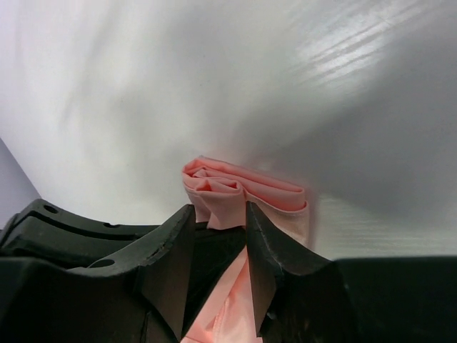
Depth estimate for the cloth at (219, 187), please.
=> 16.0 cm
